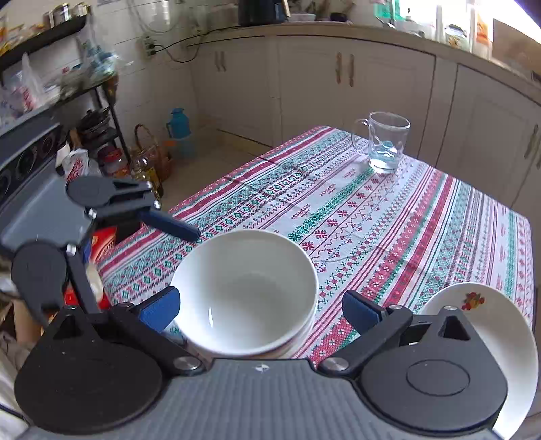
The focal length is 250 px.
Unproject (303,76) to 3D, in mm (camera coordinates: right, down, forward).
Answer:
(201, -748, 1032)

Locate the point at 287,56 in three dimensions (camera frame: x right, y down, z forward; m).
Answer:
(0.125, -0.860, 1.011)

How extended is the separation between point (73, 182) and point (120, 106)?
1.627m

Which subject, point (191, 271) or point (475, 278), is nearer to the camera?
point (191, 271)

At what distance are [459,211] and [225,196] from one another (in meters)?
0.416

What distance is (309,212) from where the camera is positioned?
368mm

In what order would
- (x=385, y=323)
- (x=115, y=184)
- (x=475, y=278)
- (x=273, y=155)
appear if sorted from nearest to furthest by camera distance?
(x=385, y=323)
(x=115, y=184)
(x=475, y=278)
(x=273, y=155)

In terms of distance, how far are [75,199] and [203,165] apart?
154.8 centimetres

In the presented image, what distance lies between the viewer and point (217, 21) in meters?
1.187

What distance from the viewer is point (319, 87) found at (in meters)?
1.017

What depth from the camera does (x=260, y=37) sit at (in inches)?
40.39

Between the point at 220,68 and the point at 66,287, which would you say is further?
the point at 220,68

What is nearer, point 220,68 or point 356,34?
point 356,34

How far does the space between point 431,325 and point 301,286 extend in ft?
0.422

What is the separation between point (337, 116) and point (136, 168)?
3.475 ft

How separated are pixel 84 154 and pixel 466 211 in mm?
1391

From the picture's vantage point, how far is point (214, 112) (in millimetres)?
1684

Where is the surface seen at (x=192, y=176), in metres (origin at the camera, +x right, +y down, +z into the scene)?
(-0.435, -0.352, 1.534)

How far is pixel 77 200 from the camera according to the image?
0.165 m

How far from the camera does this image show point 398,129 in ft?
1.179

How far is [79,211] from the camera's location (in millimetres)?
161

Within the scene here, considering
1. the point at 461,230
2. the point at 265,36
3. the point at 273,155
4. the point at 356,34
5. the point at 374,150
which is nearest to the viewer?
the point at 461,230

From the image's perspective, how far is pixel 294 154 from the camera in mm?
502
